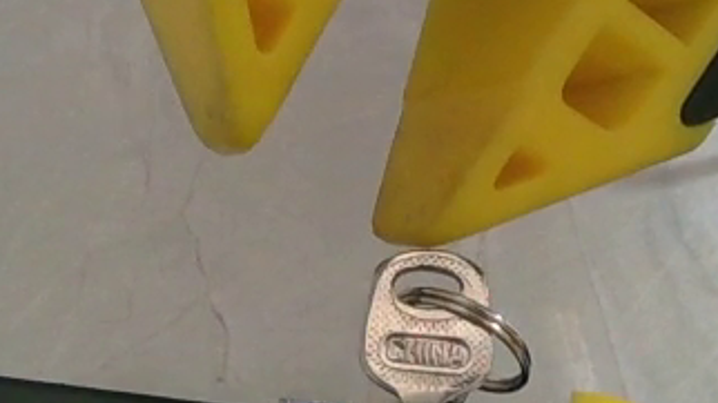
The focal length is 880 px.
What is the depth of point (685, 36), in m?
0.10
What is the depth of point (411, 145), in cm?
11.1
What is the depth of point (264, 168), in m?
0.35
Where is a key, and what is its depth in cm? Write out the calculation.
Pixel: (429, 357)
Endpoints: (366, 331), (484, 331)
Span in the image = 484 - 366 = 118 px
Physical span: about 1.3 cm
Depth = focal length * physical span / span in the image = 880 * 1.3 / 118 = 9.7 cm
